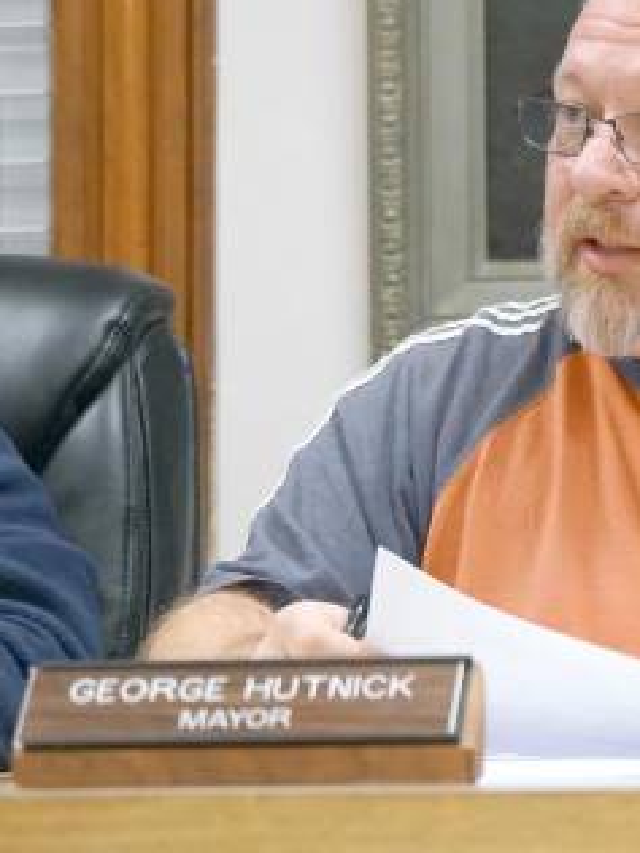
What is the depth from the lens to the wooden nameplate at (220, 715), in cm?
433.9
